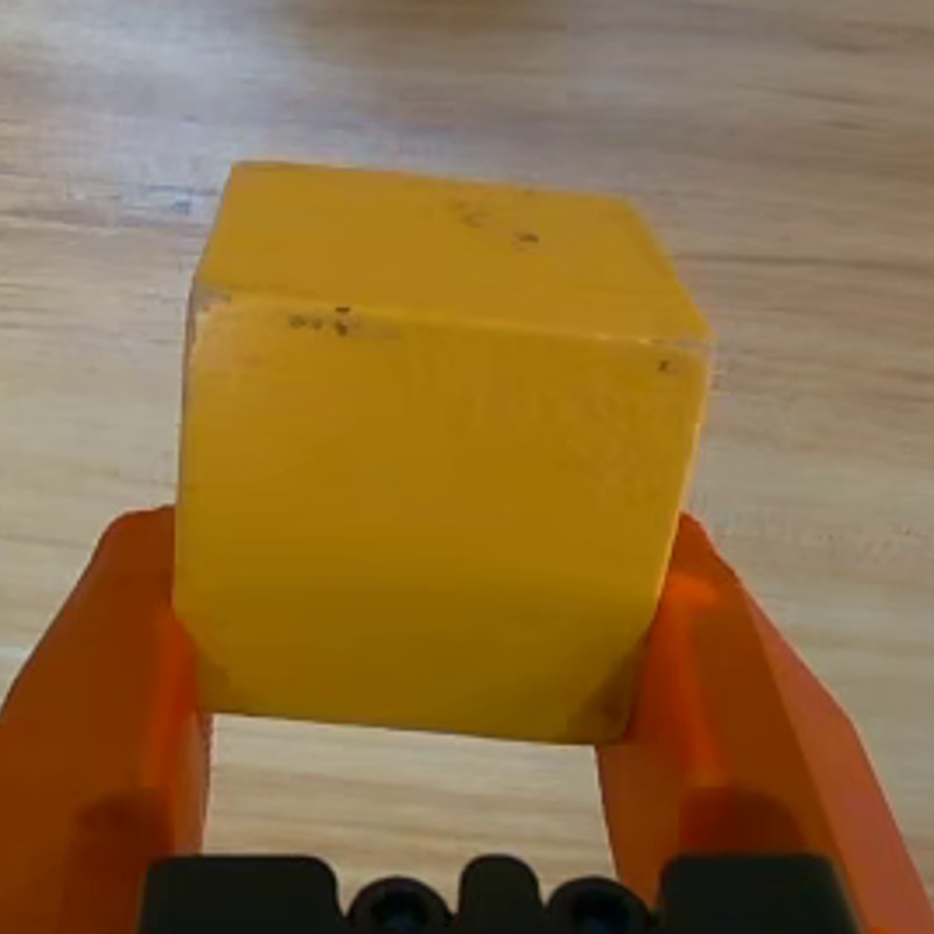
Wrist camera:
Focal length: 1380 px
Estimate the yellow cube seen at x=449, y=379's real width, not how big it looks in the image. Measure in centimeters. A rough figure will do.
4 centimeters
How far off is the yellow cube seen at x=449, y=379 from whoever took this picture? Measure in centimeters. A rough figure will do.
11 centimeters
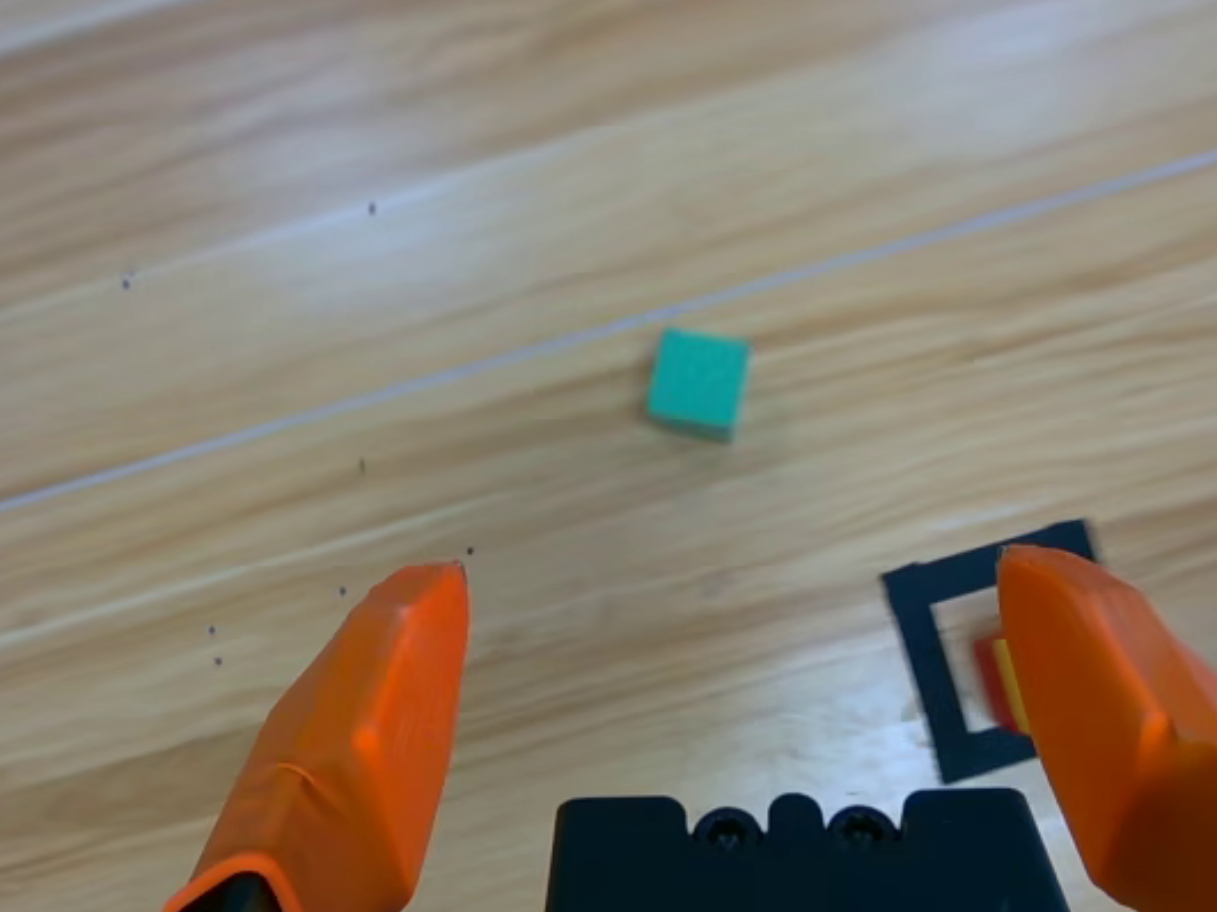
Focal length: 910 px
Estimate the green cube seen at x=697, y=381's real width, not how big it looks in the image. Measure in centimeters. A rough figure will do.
4 centimeters
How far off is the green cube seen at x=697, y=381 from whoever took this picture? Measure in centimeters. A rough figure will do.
41 centimeters
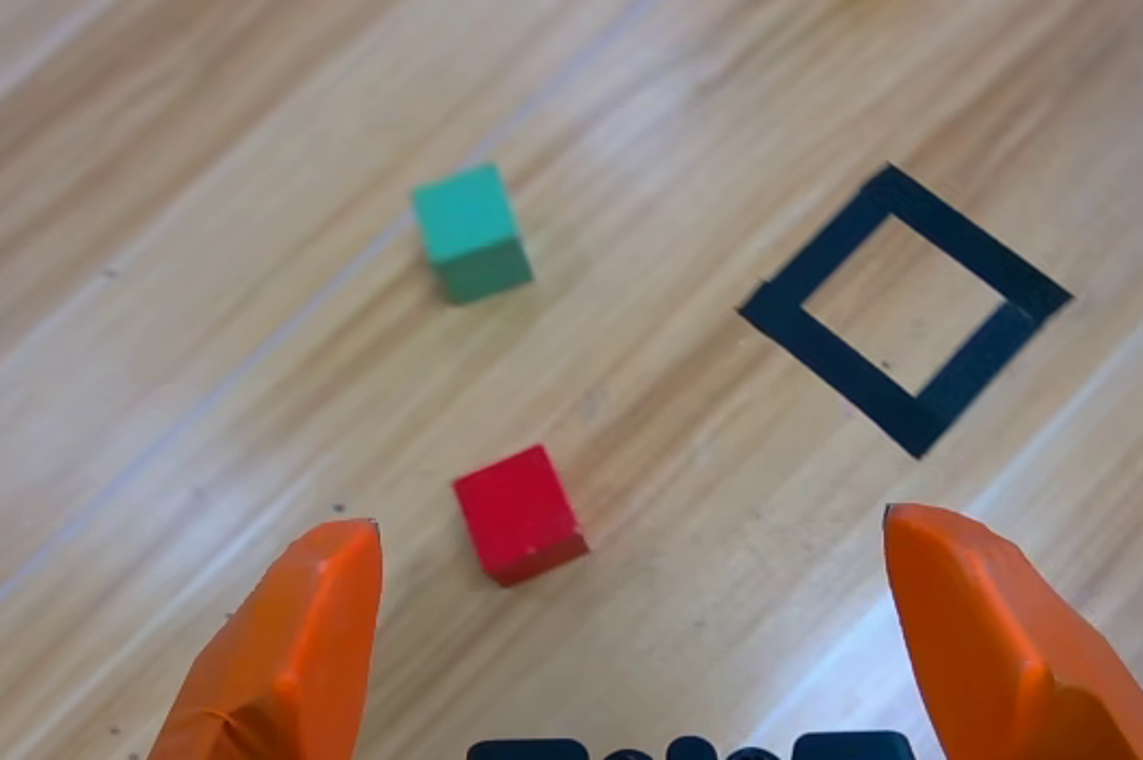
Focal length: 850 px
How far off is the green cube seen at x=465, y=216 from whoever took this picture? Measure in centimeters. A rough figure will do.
37 centimeters
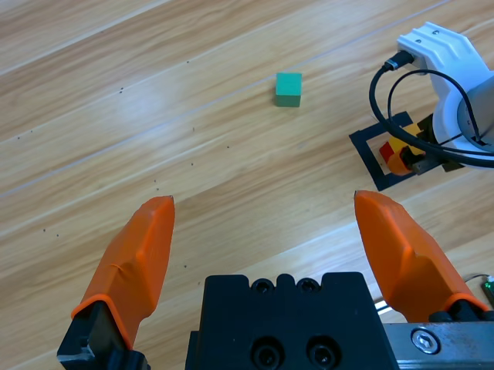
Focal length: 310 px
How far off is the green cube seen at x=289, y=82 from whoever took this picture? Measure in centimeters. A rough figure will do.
48 centimeters
